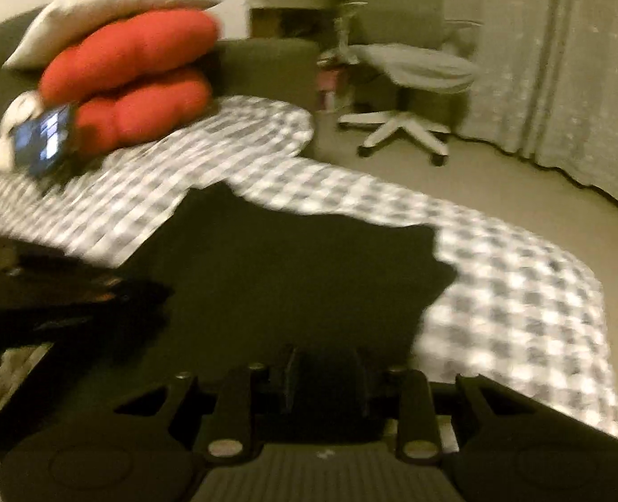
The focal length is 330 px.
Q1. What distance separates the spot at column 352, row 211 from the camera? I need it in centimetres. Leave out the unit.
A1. 32.5

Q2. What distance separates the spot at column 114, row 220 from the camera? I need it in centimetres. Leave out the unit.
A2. 31.4

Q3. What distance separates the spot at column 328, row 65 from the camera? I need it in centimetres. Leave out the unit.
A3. 164.8

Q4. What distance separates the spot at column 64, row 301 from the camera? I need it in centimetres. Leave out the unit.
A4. 12.2

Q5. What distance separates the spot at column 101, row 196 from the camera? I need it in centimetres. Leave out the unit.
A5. 35.5

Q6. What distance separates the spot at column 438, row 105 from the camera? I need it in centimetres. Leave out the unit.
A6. 152.0

